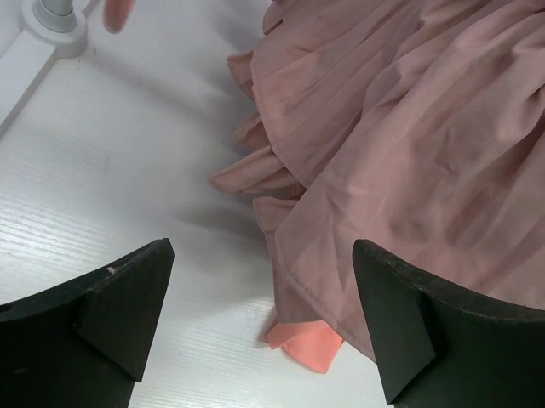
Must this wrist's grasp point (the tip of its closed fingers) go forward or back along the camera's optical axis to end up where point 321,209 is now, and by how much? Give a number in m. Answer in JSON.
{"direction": "forward", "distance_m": 0.054}

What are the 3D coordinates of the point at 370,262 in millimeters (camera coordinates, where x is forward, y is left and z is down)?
(124, -35, 20)

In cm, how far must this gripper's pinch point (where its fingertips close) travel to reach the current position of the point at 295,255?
6.3

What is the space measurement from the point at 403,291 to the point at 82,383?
86 mm

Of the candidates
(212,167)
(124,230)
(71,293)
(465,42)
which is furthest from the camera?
(212,167)

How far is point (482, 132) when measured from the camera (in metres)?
0.18

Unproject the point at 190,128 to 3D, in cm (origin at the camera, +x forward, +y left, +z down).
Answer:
(40.9, 10.4, -9.8)

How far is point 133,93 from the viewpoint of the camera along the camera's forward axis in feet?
1.25

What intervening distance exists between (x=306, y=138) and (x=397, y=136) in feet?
0.27

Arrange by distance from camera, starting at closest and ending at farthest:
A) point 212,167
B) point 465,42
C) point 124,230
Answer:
1. point 465,42
2. point 124,230
3. point 212,167

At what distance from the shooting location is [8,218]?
296 millimetres

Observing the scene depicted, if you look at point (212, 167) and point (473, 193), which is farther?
point (212, 167)

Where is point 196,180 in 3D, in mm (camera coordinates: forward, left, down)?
(400, 94, -34)

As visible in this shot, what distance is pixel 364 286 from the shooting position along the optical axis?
0.437ft

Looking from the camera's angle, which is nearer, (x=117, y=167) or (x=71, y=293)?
(x=71, y=293)

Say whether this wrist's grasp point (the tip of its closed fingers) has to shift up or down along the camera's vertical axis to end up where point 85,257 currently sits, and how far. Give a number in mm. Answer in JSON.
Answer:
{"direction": "down", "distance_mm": 32}

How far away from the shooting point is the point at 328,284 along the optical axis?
201 mm

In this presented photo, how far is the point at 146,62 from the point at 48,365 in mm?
401

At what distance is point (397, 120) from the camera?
7.31 inches

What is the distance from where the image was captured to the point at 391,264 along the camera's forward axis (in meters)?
0.11

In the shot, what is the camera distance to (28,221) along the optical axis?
30.3 centimetres

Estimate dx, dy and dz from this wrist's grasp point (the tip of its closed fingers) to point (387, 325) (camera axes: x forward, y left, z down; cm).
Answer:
(-4.3, -4.2, 2.1)

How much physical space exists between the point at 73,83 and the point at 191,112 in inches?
5.02

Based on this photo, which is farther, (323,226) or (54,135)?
(54,135)

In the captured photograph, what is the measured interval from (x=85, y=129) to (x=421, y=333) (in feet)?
1.22

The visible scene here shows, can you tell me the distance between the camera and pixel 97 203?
0.34 meters

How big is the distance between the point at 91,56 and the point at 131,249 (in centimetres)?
21.8
